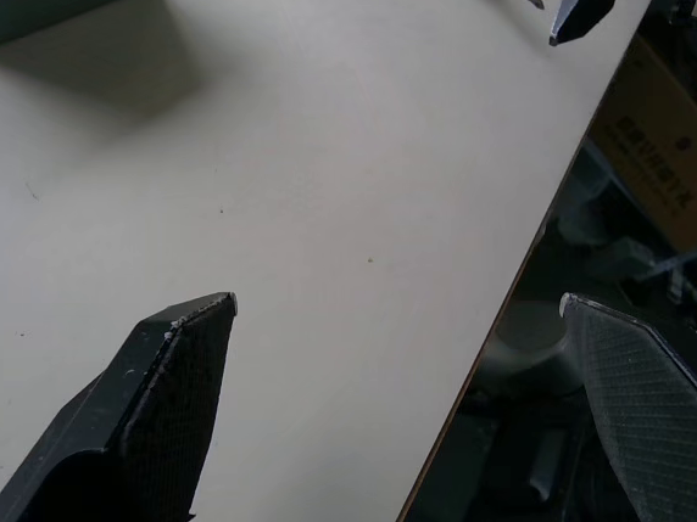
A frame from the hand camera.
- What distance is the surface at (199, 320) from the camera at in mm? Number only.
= 79
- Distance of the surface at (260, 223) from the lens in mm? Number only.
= 166
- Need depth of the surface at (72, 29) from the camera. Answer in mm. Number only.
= 167
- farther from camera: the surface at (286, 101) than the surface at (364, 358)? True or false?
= True
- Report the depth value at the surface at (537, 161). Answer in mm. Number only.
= 268
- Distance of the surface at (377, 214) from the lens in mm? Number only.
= 193
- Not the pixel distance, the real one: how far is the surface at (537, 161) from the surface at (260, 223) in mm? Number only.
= 175
